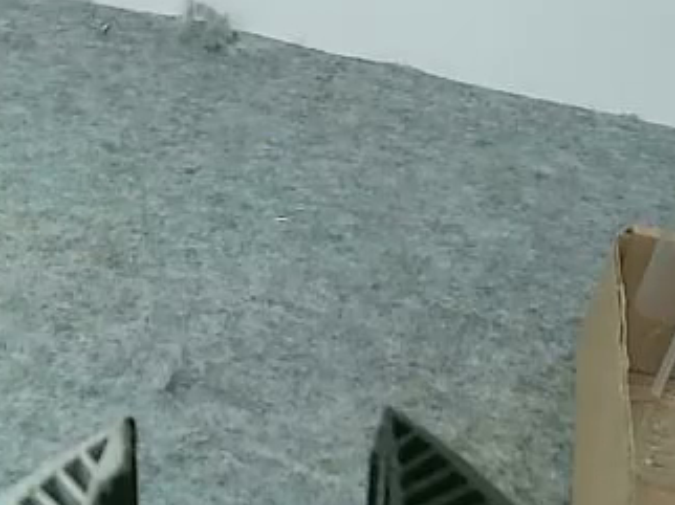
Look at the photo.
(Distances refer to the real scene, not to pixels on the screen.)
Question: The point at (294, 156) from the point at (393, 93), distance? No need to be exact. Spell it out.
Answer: eight centimetres

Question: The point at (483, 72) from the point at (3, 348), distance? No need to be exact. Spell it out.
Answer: thirty-two centimetres

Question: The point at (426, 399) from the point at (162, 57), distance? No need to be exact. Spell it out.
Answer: twenty-five centimetres

